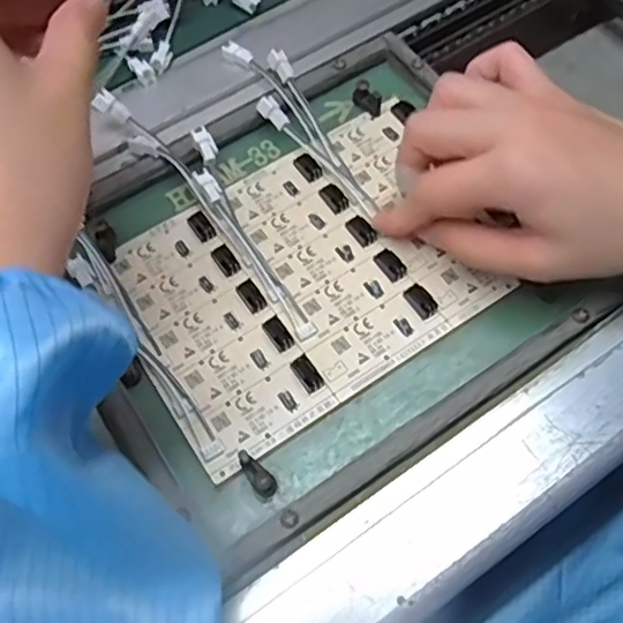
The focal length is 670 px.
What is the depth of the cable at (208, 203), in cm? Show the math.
Opposite edges: (101, 89), (315, 330)
Actual size ≈ 16.2 cm
Apparent size = √((315 − 101)² + (330 − 89)²) = 322 px
Distance from the camera = focal length × actual size / apparent size = 670 × 16.2 / 322 = 33.7 cm
